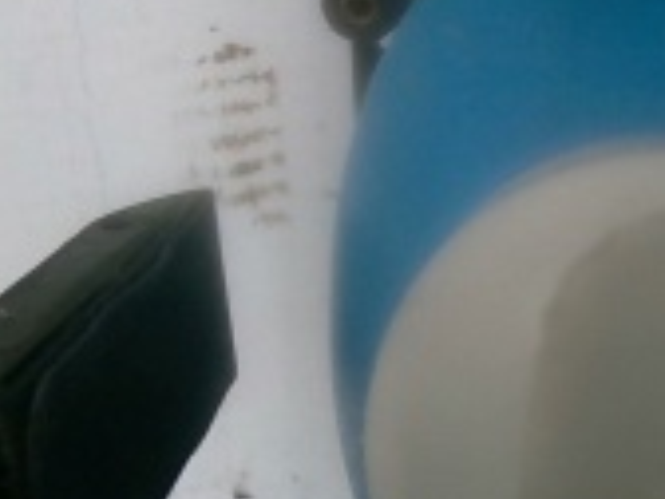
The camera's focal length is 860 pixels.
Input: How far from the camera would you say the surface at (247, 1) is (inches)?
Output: 13.4 inches
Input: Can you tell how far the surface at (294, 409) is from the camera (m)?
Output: 0.364 meters
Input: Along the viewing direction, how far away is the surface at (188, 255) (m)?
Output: 0.106 meters
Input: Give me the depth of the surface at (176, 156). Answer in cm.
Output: 36.0 centimeters
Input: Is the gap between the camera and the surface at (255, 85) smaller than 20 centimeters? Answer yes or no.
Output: No
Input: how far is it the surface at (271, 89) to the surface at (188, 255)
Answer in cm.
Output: 24.7 centimeters
